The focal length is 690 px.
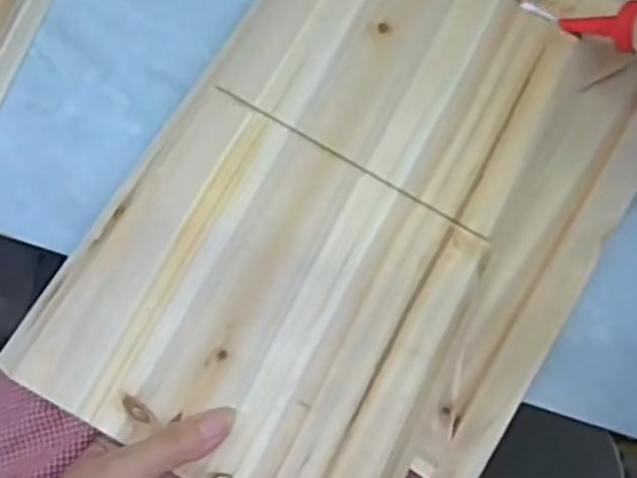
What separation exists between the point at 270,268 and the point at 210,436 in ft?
0.327

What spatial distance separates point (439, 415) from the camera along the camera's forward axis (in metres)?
0.402

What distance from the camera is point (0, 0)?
431 millimetres

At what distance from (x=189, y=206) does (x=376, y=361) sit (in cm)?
13.8

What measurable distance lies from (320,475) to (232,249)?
5.33 inches

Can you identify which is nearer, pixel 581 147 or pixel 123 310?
pixel 123 310

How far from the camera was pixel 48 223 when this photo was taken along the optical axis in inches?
16.59

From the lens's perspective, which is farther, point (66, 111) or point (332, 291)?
point (66, 111)

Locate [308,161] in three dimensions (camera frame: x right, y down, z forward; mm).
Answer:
(-6, -45, 408)

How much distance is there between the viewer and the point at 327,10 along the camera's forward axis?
42.9cm

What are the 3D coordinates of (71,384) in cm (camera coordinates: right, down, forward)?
(-13.5, 8.0, 36.5)

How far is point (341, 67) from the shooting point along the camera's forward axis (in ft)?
1.387

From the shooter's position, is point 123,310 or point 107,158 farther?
point 107,158

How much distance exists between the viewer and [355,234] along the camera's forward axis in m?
0.403

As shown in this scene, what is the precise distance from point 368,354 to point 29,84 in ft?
0.890

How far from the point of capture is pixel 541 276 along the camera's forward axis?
432 millimetres

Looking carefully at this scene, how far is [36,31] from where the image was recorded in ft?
1.444

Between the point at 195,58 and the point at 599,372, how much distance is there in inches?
12.82

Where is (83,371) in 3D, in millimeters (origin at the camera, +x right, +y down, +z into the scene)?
(-129, 73, 367)

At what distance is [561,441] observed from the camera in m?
0.758

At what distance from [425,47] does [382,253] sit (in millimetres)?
132
